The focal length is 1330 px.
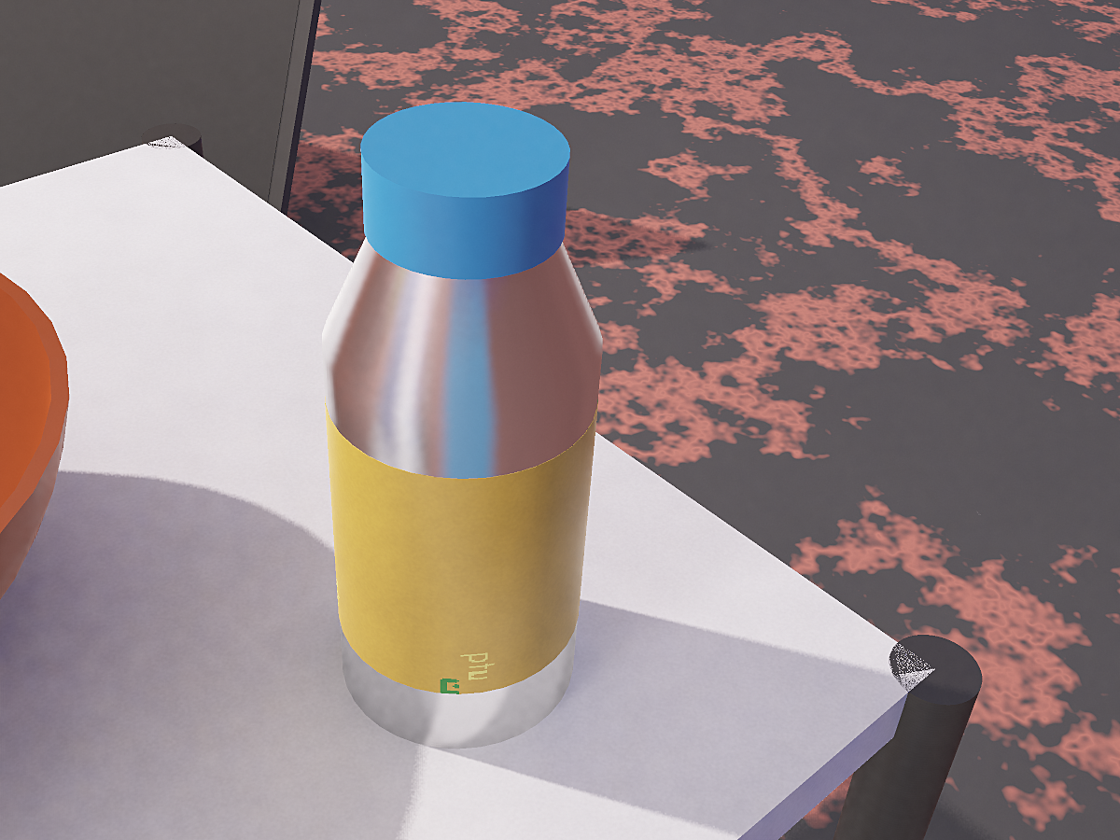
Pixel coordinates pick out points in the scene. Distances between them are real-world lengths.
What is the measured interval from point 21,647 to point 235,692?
0.043 meters

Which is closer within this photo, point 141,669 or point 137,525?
point 141,669

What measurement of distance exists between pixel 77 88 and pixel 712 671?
2.188ft

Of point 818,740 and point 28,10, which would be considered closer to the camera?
point 818,740

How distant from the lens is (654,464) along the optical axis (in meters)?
0.685

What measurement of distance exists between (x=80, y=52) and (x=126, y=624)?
61.9 cm

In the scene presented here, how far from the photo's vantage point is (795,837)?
0.513m

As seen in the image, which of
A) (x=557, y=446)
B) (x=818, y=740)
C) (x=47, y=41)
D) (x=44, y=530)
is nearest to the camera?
(x=557, y=446)

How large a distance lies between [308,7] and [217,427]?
1.604 ft

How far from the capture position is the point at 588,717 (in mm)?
248

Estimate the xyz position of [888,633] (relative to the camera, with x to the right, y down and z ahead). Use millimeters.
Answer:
(148, 96, 601)

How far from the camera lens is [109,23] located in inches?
30.58

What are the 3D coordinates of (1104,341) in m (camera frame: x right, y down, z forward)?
(0.327, -0.047, 0.801)

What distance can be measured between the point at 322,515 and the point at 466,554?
84 millimetres

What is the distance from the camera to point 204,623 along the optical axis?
260 millimetres

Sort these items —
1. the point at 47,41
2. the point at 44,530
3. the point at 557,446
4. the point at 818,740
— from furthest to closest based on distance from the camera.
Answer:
the point at 47,41 > the point at 44,530 > the point at 818,740 > the point at 557,446

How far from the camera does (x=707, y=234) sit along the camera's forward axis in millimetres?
875

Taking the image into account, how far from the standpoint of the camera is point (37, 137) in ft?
2.645

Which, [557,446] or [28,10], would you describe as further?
[28,10]

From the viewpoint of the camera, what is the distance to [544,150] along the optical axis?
19.2 centimetres

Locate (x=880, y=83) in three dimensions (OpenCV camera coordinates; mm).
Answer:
(261, -274, 1085)

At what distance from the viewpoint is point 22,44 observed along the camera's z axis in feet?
2.618

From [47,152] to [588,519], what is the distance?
63.2 cm
